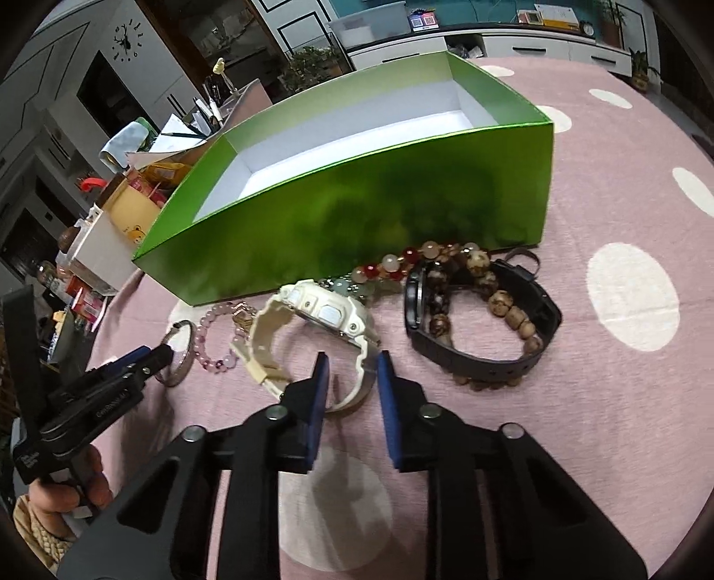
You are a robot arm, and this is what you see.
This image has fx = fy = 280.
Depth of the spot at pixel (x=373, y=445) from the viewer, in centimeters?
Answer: 11.0 cm.
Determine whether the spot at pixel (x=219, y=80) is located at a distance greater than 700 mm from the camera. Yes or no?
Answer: No.
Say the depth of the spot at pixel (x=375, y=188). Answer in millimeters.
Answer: 109 mm.
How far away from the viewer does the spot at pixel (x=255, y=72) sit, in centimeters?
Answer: 251.1 cm.
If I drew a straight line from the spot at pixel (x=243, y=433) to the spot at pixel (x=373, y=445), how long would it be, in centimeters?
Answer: 6.6 cm.
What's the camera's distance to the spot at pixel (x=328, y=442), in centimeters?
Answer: 11.7 cm.
